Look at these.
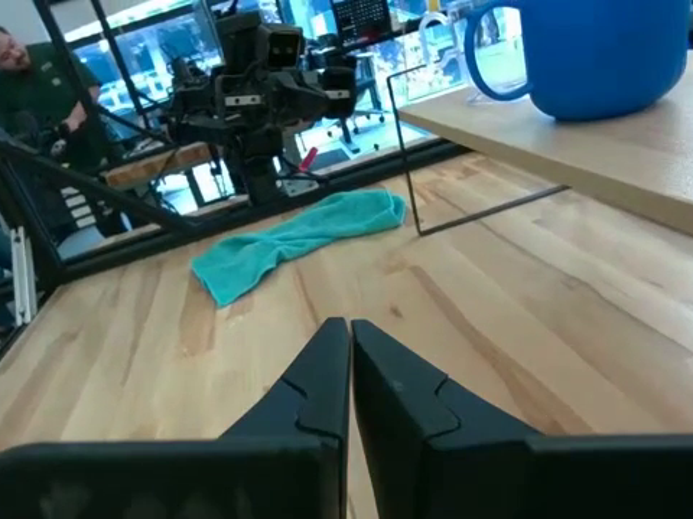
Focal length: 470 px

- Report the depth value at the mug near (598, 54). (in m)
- around 0.261 m
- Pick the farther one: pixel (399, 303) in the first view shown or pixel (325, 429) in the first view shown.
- pixel (399, 303) in the first view shown
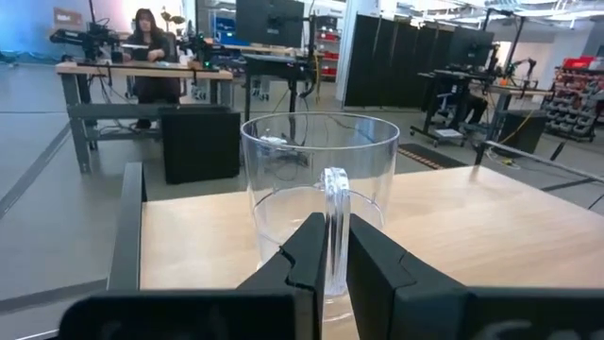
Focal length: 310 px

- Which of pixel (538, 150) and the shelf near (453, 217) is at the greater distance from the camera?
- pixel (538, 150)
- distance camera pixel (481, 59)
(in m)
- around 3.457 m
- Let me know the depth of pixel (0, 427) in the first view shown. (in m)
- around 0.409 m
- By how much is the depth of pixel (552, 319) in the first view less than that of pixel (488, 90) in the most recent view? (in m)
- 3.482 m
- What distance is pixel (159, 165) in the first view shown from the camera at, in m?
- around 1.614 m
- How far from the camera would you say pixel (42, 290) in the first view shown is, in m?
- around 0.696 m
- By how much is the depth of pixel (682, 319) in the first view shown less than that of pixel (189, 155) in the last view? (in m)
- 1.954 m
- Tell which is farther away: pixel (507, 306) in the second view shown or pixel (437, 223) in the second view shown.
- pixel (437, 223) in the second view shown
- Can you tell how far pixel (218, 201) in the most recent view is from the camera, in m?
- around 0.243 m
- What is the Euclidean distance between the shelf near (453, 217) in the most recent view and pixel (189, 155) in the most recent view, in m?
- around 2.268 m
